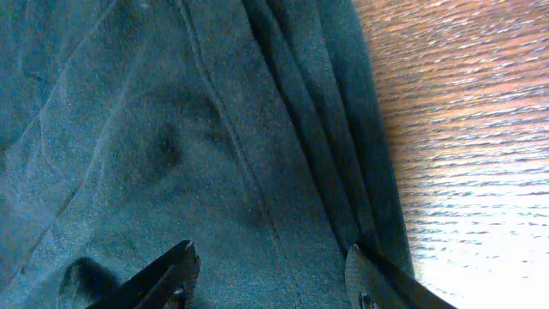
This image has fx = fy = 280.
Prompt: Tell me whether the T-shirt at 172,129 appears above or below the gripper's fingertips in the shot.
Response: In the shot, the T-shirt at 172,129 is above the gripper's fingertips.

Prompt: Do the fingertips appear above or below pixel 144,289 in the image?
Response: In the image, the fingertips are above pixel 144,289.

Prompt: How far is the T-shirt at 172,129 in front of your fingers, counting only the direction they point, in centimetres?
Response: 3.7 cm more.

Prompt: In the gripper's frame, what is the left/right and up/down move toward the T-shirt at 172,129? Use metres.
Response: Move 0.041 m left and 0.033 m up.

